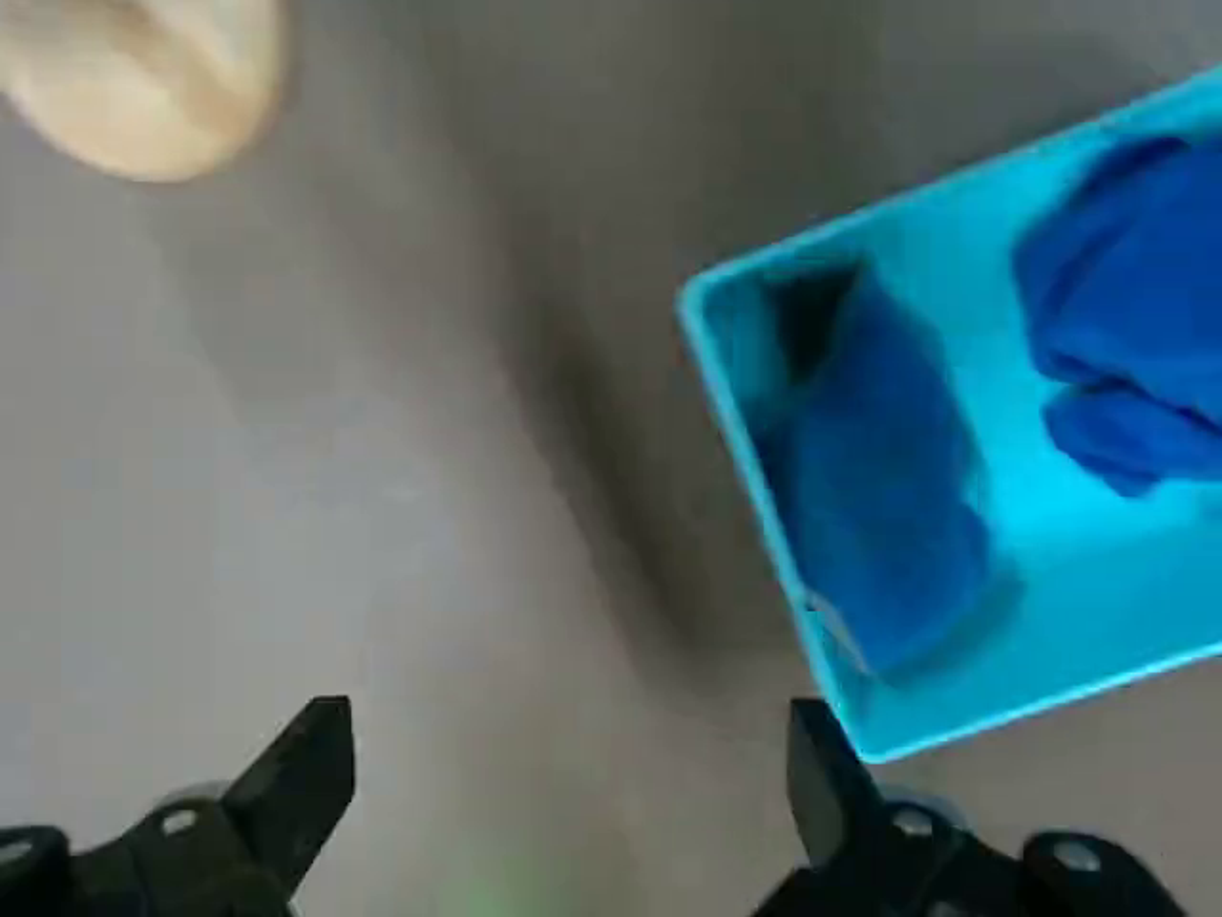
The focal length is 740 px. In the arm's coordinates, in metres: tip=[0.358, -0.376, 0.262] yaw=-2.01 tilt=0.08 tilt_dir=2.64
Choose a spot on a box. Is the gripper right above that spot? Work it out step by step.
Box: at (1089, 595)
Where the gripper would land: (609, 462)
Error right in the image ~ 0.255 m
Error up in the image ~ -0.067 m
Image right, in the arm's axes = (cos(yaw), sin(yaw)) = (cos(-2.01), sin(-2.01)) = (-0.425, -0.905)
Image up, in the arm's axes = (-sin(yaw), cos(yaw)) = (0.905, -0.425)
Move = error right * image right + error up * image up = 0.255 * (-0.425, -0.905) + (-0.067) * (0.905, -0.425) = (-0.169, -0.202) m
Goal = tip + move = (0.358, -0.376) + (-0.169, -0.202) = (0.189, -0.578) m
Distance to move = sqrt((-0.169)**2 + (-0.202)**2) = 0.263 m
Lined up (within 0.02 m)? 0.263 >= 0.02, so no
